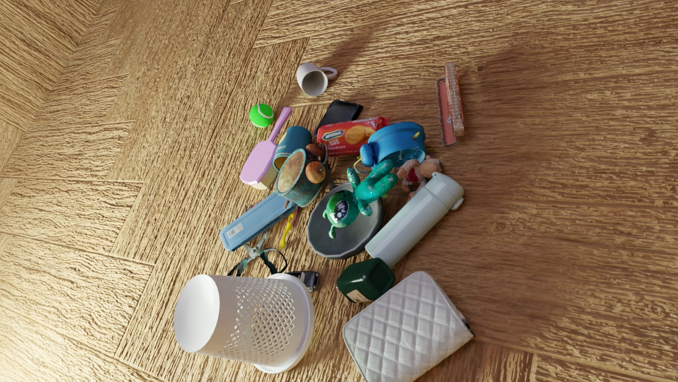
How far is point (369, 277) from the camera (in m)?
0.870
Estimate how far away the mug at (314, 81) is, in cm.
128.3
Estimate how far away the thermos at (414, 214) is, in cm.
90.6
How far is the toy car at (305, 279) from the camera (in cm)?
100.9
